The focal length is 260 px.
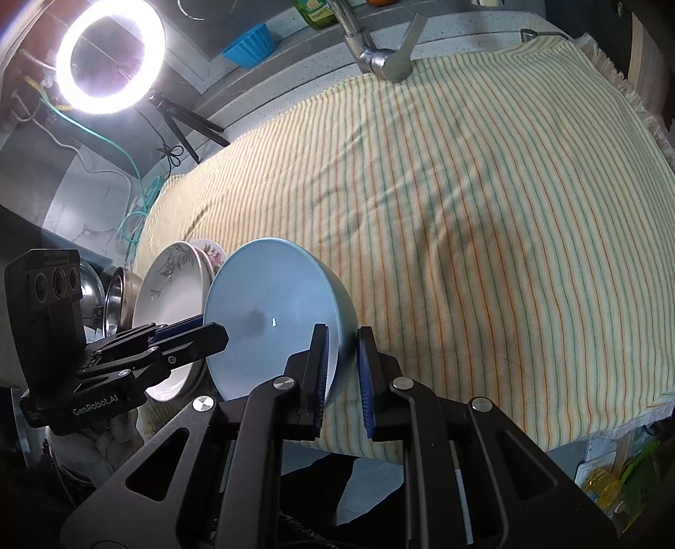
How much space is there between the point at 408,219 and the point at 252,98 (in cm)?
47.5

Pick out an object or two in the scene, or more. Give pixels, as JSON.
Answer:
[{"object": "ring light", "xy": [110, 55]}]

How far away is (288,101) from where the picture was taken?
42.6 cm

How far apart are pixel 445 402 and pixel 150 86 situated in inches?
23.53

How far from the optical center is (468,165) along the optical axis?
7.42 inches

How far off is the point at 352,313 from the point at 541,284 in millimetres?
134

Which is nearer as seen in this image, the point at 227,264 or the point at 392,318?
the point at 227,264

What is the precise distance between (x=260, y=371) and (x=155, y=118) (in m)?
0.683

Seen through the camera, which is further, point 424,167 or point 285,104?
point 285,104

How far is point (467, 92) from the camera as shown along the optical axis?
20.8cm

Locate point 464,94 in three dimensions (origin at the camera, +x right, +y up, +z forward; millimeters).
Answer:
(135, 185, 210)

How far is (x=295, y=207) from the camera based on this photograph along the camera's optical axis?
0.259m

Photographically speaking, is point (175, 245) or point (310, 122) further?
point (310, 122)

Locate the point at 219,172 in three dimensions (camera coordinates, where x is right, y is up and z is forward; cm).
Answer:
(-19.4, 15.6, 37.4)

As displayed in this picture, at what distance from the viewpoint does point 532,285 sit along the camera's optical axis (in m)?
0.142

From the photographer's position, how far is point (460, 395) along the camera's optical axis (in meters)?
0.144

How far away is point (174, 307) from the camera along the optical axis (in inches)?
10.89

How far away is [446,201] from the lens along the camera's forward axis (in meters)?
0.189
